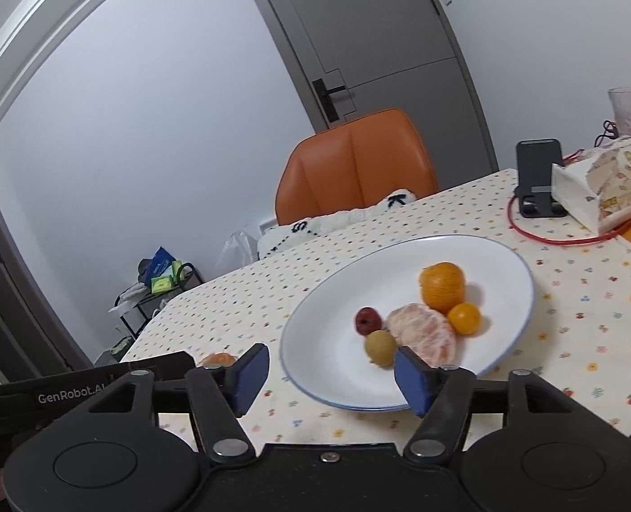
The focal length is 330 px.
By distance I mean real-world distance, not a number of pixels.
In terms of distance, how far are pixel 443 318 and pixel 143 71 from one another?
6.874ft

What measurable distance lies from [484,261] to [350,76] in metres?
1.58

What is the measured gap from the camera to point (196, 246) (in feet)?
6.58

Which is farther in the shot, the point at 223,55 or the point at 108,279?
the point at 108,279

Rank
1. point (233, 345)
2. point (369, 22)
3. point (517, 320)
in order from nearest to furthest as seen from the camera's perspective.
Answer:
1. point (517, 320)
2. point (233, 345)
3. point (369, 22)

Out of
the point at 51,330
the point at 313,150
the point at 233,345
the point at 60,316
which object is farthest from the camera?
the point at 60,316

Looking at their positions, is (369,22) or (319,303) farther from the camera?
(369,22)

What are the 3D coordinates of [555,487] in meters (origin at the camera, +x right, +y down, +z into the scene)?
(0.040, 0.038, 0.035)

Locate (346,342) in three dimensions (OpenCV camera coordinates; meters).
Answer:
(0.028, 0.077, 0.293)

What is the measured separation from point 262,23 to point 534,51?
132.1cm

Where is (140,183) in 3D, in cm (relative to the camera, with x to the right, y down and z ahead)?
(-109.5, -46.1, 186.1)

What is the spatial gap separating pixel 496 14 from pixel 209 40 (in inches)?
56.27

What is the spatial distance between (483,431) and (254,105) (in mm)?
1800

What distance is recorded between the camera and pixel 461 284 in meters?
0.25

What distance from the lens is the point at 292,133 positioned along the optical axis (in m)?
1.70

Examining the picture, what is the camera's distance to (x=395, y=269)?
0.34 m

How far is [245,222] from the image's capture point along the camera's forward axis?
1922mm

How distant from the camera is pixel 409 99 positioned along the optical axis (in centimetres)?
156.7

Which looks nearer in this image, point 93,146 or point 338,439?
point 338,439

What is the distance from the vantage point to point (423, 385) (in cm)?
9.3

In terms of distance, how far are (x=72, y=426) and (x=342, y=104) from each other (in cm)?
177.3

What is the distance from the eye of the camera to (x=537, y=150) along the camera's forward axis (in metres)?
0.35

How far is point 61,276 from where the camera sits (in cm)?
220.4
